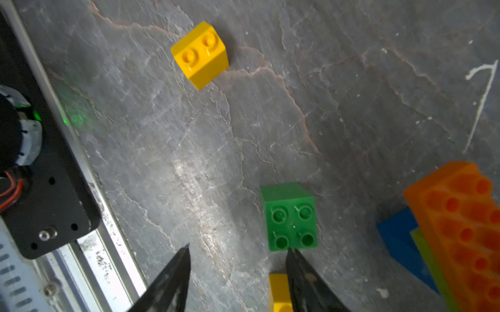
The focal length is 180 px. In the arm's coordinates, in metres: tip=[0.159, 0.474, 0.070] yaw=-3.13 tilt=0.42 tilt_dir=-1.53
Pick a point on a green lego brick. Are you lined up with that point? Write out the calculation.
Green lego brick: at (287, 200)
Going straight down, the gripper lands at: (242, 216)
Offset right in the picture ≈ 0.028 m
Offset up in the picture ≈ 0.024 m
Picture right, in the arm's axes = (cos(yaw), sin(yaw)) = (cos(-3.13), sin(-3.13)) = (-1.000, -0.012)
Picture up, in the arm's axes = (-sin(yaw), cos(yaw)) = (0.012, -1.000)
Move = offset right * picture right + offset up * picture up = 0.028 * (-1.000, -0.012) + 0.024 * (0.012, -1.000) = (-0.028, -0.024) m
Goal = tip + move = (0.159, 0.474) + (-0.028, -0.024) = (0.131, 0.450) m
Length of the move = sqrt((-0.028)^2 + (-0.024)^2) = 0.037 m
Lined up (within 0.02 m)? 0.037 >= 0.02, so no
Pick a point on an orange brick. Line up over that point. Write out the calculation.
Orange brick: at (433, 200)
Going straight down, the gripper lands at: (242, 216)
Offset right in the picture ≈ 0.095 m
Offset up in the picture ≈ 0.032 m
Picture right, in the arm's axes = (cos(yaw), sin(yaw)) = (cos(-3.13), sin(-3.13)) = (-1.000, -0.012)
Picture up, in the arm's axes = (-sin(yaw), cos(yaw)) = (0.012, -1.000)
Move = offset right * picture right + offset up * picture up = 0.095 * (-1.000, -0.012) + 0.032 * (0.012, -1.000) = (-0.095, -0.033) m
Goal = tip + move = (0.159, 0.474) + (-0.095, -0.033) = (0.064, 0.441) m
Length of the move = sqrt((-0.095)^2 + (-0.033)^2) = 0.101 m
Lined up before moving (within 0.02 m)? 0.101 >= 0.02, so no
